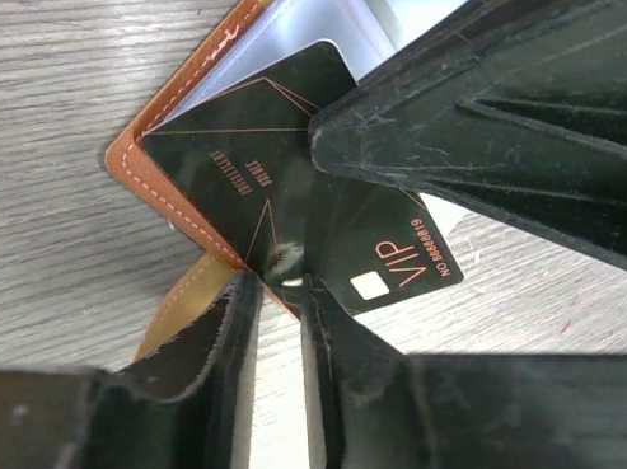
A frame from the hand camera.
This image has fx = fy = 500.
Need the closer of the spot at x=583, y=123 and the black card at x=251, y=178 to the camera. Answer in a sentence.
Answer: For the spot at x=583, y=123 versus the black card at x=251, y=178, closer to the camera is the spot at x=583, y=123.
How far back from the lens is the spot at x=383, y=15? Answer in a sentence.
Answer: The estimated depth of the spot at x=383, y=15 from the camera is 140 millimetres.
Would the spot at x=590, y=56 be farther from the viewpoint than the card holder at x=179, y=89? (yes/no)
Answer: No
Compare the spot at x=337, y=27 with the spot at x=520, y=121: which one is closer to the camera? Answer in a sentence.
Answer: Of the two, the spot at x=337, y=27 and the spot at x=520, y=121, the one nearest the camera is the spot at x=520, y=121.
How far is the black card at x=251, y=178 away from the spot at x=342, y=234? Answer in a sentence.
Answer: The real-world distance between the black card at x=251, y=178 and the spot at x=342, y=234 is approximately 31 millimetres.
